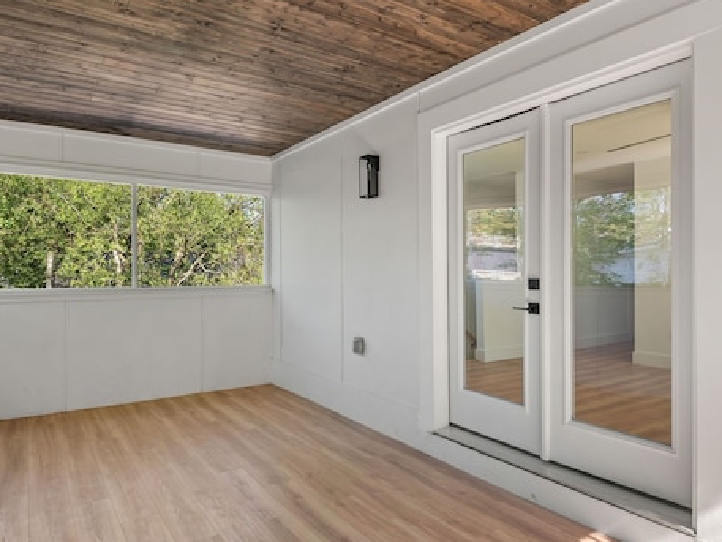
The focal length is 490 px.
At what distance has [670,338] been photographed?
2444 millimetres

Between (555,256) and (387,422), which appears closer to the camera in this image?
(555,256)

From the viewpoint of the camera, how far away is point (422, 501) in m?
2.79

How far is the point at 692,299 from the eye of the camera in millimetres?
2233

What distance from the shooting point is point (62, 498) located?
276cm

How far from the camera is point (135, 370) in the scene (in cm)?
483

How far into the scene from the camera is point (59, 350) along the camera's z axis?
444 cm

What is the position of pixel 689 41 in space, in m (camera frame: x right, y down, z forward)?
(1.44, -1.01, 2.22)

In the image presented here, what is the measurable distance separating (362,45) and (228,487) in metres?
2.78

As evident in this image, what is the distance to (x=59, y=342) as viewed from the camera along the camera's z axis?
4438 mm

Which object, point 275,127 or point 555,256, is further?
point 275,127

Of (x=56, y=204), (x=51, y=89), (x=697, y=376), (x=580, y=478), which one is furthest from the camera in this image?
(x=56, y=204)

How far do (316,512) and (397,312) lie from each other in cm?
169

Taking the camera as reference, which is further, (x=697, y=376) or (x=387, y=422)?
(x=387, y=422)

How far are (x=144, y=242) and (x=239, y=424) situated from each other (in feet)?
7.11

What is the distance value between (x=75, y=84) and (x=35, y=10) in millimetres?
1041

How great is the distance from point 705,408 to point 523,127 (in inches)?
70.0

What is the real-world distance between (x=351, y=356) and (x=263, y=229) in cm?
214

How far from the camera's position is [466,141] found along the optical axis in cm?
343

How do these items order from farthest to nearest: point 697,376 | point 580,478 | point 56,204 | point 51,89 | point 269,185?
point 269,185 > point 56,204 > point 51,89 > point 580,478 > point 697,376

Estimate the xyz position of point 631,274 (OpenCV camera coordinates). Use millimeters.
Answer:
(1386, 15, 2602)

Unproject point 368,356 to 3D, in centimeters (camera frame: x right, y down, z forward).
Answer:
(6, 73, 420)

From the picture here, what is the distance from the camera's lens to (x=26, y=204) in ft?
14.4
